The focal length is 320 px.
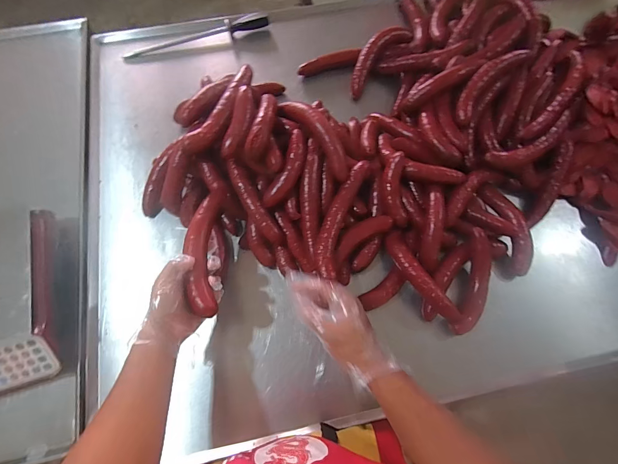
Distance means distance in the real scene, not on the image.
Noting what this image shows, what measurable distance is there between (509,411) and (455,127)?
0.862 m

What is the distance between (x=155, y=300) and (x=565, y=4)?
1.377 m

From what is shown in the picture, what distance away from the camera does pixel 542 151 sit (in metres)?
0.677

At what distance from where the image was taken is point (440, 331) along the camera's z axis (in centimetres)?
65.4

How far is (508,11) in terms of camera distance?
777 mm

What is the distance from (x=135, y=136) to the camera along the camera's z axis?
31.08 inches

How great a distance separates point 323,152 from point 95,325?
0.577 metres

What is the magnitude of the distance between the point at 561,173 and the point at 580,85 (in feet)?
0.706

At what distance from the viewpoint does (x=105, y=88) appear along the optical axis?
2.715ft

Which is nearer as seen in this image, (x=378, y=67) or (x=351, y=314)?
(x=351, y=314)

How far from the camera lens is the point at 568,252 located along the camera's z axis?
72.0 centimetres

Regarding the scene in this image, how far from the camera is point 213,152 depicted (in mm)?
676

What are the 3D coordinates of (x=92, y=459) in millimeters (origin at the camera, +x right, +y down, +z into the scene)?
(-244, 257, 360)

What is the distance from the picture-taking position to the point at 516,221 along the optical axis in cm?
67.0

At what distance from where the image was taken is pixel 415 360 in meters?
0.639

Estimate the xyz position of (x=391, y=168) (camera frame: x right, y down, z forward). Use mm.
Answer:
(170, -131, 661)

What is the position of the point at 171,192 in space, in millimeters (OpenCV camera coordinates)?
(-283, -82, 656)

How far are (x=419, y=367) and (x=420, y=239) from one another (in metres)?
0.255

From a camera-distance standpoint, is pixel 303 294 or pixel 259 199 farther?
pixel 259 199

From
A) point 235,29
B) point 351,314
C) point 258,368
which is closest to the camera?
point 351,314

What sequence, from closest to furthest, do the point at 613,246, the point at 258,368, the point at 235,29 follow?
1. the point at 258,368
2. the point at 613,246
3. the point at 235,29

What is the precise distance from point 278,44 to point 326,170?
19.41 inches

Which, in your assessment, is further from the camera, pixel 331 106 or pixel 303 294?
pixel 331 106
